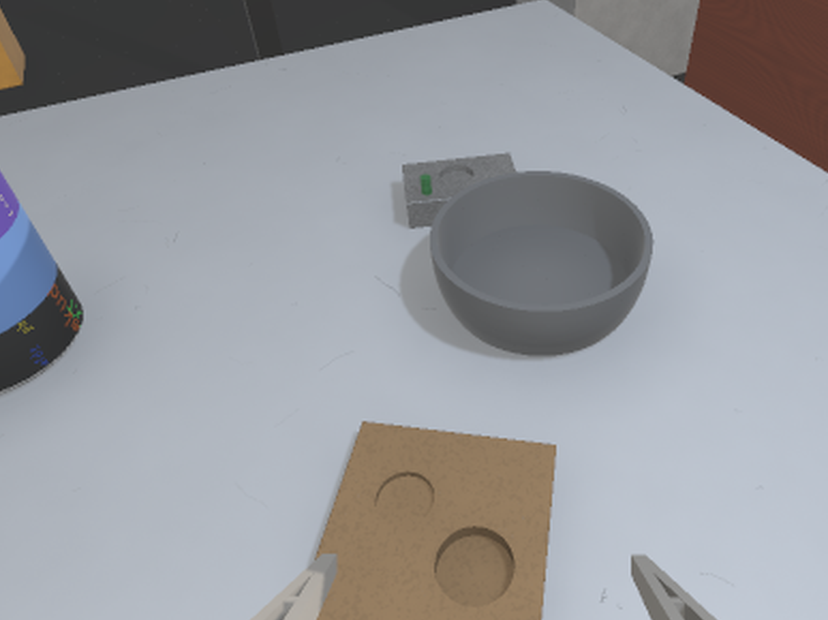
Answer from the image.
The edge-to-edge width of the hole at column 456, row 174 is 0.02 meters.
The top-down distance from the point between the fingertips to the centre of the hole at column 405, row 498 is 0.07 meters.
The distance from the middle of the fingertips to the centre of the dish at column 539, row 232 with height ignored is 0.18 meters.
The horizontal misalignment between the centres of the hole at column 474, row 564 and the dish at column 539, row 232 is 0.15 meters.
